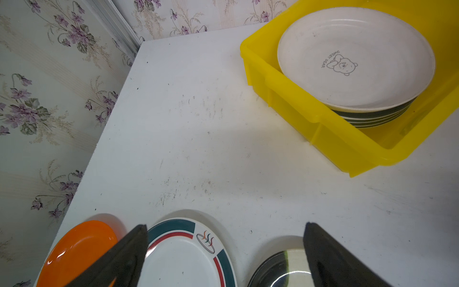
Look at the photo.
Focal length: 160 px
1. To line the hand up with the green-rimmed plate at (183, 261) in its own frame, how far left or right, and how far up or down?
The gripper should go 6.2 centimeters to the left and 16.7 centimeters down.
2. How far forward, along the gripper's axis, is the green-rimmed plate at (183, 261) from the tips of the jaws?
The green-rimmed plate at (183, 261) is 7.9 centimeters ahead.
